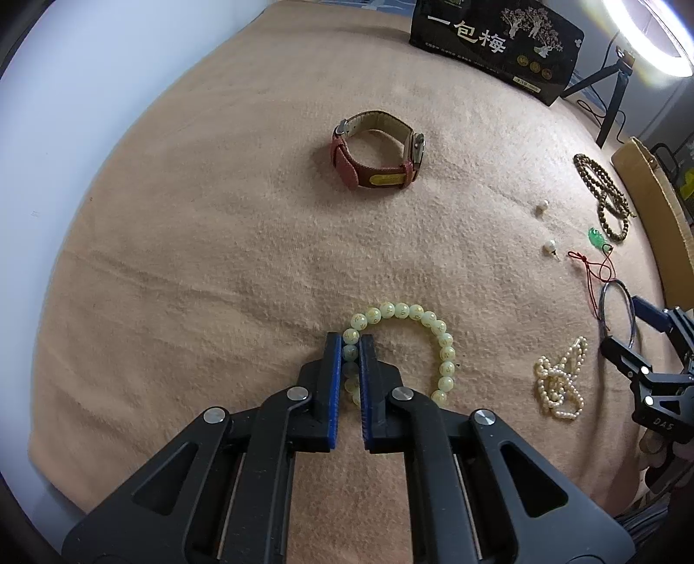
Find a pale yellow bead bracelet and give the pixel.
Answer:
(434, 330)

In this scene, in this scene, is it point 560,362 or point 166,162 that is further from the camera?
point 166,162

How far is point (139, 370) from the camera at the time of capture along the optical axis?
10.8 centimetres

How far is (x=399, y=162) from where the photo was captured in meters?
0.165

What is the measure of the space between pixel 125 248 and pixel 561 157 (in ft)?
1.315

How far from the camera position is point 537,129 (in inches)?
8.38

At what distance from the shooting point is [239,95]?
18.3cm

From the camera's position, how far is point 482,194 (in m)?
0.163

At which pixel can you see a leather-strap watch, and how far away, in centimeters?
(378,156), 16.6 centimeters

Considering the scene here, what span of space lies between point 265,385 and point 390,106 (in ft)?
0.714

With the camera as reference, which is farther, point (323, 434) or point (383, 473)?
point (383, 473)

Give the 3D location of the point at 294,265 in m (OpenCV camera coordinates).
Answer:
(-0.028, -0.005, 0.136)

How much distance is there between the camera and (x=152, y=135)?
0.534ft

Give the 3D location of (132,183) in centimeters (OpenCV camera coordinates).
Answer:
(-16.4, -6.9, 14.6)

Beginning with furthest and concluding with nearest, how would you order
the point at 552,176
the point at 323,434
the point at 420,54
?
the point at 420,54 > the point at 552,176 > the point at 323,434

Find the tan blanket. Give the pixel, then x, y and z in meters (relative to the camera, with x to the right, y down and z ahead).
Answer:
(217, 243), at (-0.073, -0.017, 0.137)

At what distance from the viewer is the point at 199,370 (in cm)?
11.4

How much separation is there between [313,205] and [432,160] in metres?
0.092

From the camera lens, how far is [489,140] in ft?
0.615

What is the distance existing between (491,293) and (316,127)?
0.529 feet
